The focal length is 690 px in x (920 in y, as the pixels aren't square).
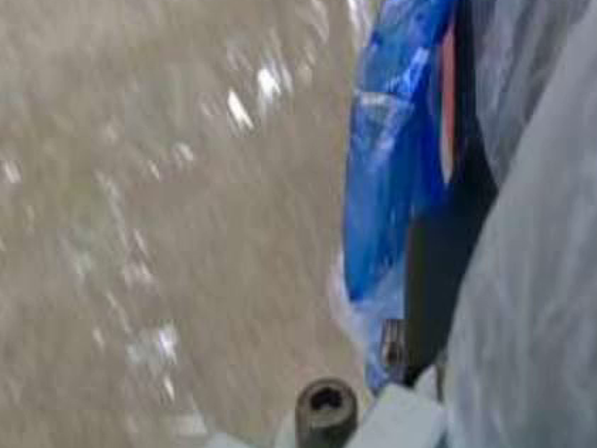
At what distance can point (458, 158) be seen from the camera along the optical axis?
124 mm

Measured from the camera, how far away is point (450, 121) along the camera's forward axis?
0.410 ft

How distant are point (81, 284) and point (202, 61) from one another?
11.5cm

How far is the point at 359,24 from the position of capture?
1.367 ft

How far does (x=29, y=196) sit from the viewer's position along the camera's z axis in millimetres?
417

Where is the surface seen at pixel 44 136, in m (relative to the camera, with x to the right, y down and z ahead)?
(-0.140, -0.038, 0.421)

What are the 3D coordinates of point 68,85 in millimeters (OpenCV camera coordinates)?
(-128, -60, 425)

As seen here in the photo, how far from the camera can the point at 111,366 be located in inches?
15.83

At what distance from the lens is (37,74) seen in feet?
1.399

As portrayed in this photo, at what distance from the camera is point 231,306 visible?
402 mm

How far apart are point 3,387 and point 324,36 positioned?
0.227 meters

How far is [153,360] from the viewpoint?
40.1cm

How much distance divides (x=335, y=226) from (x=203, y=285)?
0.077m

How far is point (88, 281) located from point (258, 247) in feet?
0.305

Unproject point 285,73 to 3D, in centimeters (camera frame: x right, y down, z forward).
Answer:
(-0.6, -6.8, 41.7)

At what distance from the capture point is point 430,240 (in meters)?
0.119
